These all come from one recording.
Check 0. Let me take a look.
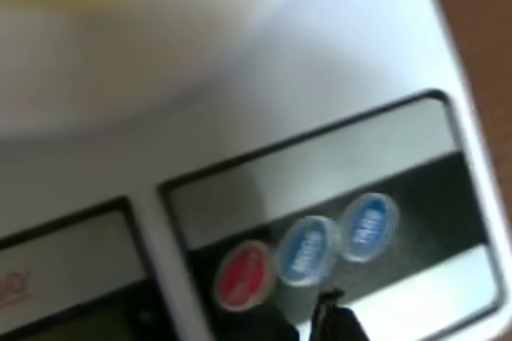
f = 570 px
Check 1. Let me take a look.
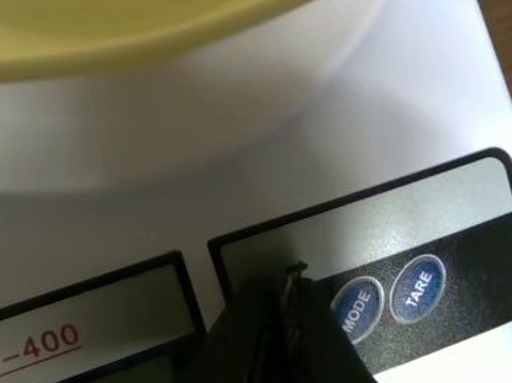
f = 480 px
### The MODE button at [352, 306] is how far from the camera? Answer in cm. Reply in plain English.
In camera coordinates, the MODE button at [352, 306] has a depth of 9.9 cm.

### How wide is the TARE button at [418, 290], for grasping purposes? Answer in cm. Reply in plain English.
From the image, the width of the TARE button at [418, 290] is estimated at 1.5 cm.

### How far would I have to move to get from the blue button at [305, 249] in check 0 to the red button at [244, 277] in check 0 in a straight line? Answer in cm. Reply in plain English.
The red button at [244, 277] in check 0 lies at a distance from the blue button at [305, 249] in check 0 of about 1.4 cm.

